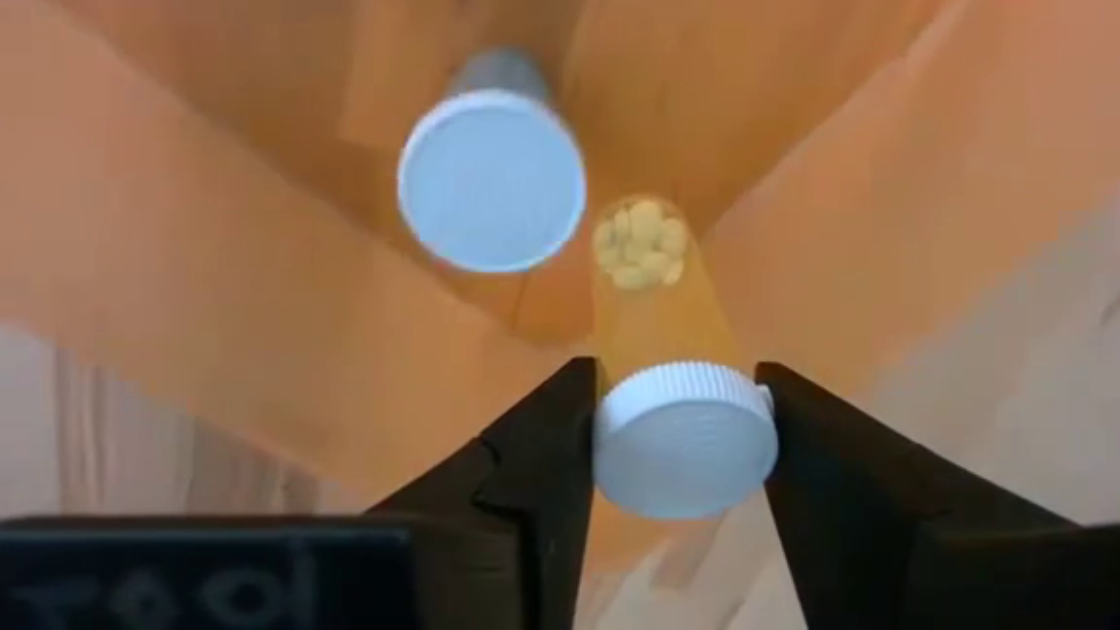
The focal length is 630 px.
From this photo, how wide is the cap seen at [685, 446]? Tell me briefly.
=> Something like 2.5 centimetres.
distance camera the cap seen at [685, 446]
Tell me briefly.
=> Maybe 8.6 centimetres.
